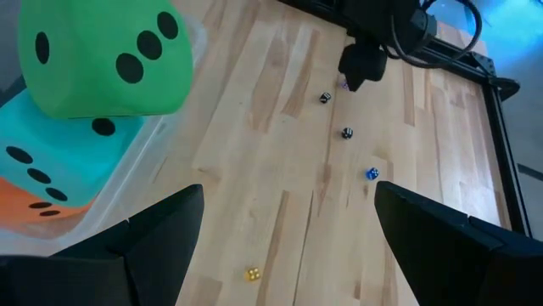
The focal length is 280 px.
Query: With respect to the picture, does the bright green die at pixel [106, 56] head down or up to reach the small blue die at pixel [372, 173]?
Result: down
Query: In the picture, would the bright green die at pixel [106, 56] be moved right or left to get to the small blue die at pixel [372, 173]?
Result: right
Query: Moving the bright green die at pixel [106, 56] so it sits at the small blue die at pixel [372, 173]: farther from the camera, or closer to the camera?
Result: farther
